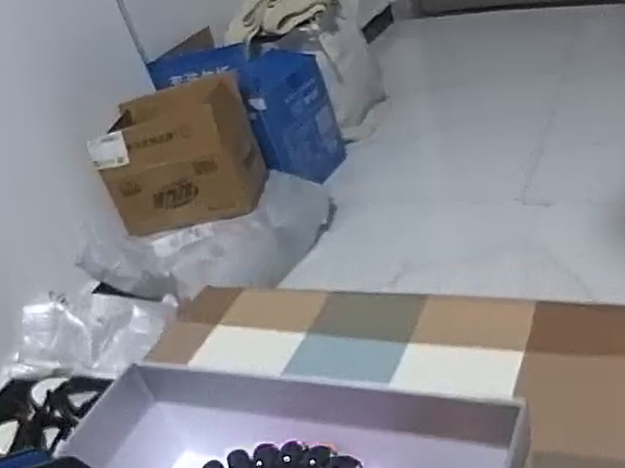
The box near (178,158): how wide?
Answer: 0.286 meters
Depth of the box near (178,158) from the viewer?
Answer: 1.148 meters
